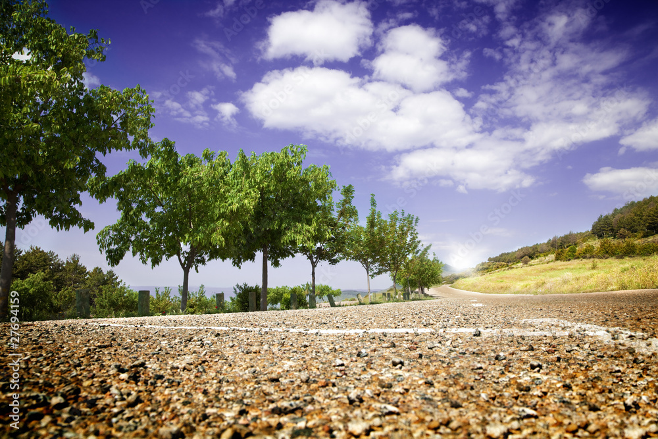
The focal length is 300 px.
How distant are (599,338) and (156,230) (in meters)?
20.2

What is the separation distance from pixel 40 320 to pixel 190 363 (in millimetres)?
12398

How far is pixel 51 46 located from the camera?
1317cm

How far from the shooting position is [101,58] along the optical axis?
1486cm

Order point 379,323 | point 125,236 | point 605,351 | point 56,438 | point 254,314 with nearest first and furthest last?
point 56,438
point 605,351
point 379,323
point 254,314
point 125,236

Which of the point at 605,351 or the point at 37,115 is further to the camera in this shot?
the point at 37,115

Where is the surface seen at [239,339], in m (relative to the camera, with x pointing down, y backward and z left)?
(2.21, -5.55, 1.65)

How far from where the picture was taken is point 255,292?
20172 mm

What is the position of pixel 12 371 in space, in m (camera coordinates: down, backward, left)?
(1.57, -3.11, 3.26)

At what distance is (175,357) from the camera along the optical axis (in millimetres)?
4137

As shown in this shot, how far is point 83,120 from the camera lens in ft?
43.8

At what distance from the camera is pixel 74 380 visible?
304cm

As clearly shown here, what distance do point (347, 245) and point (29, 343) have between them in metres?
23.6

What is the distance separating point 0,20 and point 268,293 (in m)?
20.9

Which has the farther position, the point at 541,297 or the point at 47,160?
the point at 541,297

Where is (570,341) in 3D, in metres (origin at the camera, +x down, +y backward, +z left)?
(1.92, -4.75, -3.81)

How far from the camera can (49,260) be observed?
40469mm

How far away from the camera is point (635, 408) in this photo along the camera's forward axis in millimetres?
2484

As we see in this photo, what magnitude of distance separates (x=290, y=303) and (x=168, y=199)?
1105cm

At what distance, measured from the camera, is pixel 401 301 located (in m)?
29.8

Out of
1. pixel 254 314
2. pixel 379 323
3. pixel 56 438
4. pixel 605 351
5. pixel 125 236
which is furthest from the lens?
pixel 125 236

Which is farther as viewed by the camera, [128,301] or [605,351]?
[128,301]

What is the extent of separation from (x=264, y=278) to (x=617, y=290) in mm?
22218
